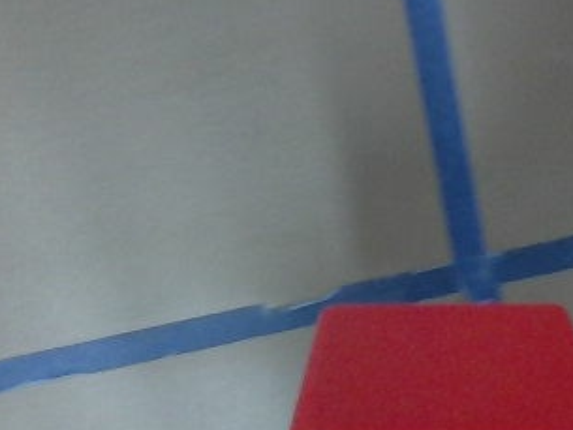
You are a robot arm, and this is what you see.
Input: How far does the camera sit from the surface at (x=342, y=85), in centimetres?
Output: 24.1 cm
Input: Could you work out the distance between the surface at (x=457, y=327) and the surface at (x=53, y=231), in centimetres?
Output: 14.1 cm
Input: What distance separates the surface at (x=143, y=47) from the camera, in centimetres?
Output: 24.5 cm
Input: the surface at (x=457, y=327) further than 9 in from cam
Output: No
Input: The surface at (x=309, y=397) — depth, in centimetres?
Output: 13.8 cm
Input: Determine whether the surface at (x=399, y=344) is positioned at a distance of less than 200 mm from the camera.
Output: Yes
